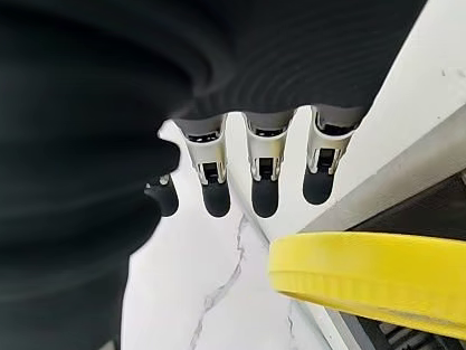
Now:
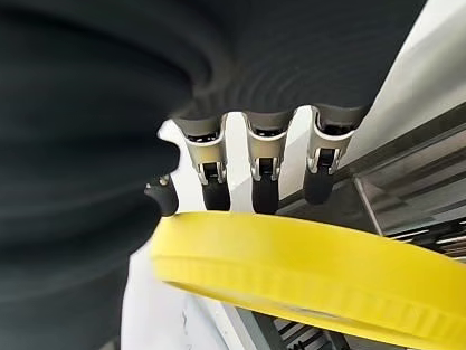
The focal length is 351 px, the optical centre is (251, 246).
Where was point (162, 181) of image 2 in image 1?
on the gripper
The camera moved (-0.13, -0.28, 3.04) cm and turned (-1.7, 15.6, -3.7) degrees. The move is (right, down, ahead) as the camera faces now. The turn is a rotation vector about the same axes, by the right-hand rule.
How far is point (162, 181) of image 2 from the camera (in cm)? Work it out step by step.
In image 1: it moves with the camera, so can't triangulate
Estimated depth ≈ 13.5 cm
